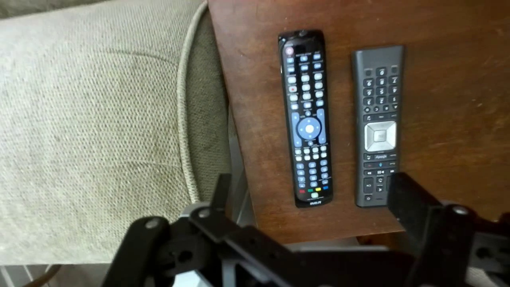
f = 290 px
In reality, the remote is 1.8 inches wide.
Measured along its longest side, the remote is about 8.1 inches.
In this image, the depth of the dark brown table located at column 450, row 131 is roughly 13.5 inches.
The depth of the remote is 12.8 inches.
